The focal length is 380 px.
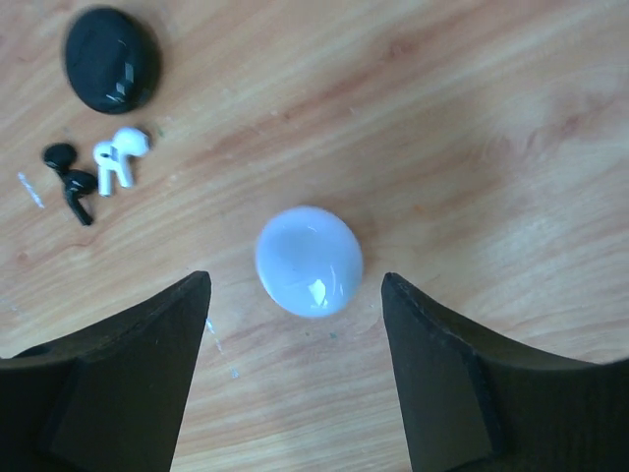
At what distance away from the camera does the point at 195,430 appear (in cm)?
23.0

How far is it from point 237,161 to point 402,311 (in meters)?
0.110

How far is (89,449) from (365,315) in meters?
0.128

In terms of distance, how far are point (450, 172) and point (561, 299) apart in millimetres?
68

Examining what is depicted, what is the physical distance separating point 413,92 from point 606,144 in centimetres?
7.3

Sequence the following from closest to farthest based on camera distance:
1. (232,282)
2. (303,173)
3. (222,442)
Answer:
(303,173)
(232,282)
(222,442)

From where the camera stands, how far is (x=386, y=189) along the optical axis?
0.547ft

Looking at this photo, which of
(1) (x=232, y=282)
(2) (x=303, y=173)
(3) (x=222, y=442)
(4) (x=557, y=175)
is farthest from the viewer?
(3) (x=222, y=442)

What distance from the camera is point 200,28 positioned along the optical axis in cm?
18.0

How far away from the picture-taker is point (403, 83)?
0.156 meters

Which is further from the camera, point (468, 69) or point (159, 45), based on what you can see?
point (159, 45)

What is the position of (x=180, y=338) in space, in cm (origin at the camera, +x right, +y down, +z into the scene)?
(-4.1, 3.3, 11.8)

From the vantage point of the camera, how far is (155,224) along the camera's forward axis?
0.210 metres

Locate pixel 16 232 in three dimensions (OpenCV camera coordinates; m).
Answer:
(-0.194, -0.001, 0.249)

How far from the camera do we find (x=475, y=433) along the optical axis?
7.0 centimetres

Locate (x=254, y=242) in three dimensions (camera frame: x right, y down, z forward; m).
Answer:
(-0.029, 0.005, 0.193)

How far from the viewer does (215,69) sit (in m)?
0.182

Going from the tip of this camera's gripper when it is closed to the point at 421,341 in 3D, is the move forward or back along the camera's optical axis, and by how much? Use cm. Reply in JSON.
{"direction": "back", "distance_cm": 4.6}

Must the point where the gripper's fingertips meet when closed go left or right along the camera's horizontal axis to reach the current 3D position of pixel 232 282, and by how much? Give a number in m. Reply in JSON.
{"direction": "left", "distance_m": 0.035}

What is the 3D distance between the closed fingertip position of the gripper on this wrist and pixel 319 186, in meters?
0.050

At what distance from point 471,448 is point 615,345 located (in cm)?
11.8

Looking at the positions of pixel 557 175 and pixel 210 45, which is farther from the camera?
pixel 210 45

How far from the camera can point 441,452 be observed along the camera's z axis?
8.7cm

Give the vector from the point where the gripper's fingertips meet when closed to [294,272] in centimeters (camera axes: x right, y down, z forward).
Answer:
(-0.1, -0.3, 1.2)

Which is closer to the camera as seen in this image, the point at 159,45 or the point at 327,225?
the point at 327,225

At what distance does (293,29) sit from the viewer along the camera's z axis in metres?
0.167

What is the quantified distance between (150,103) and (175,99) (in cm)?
1.5
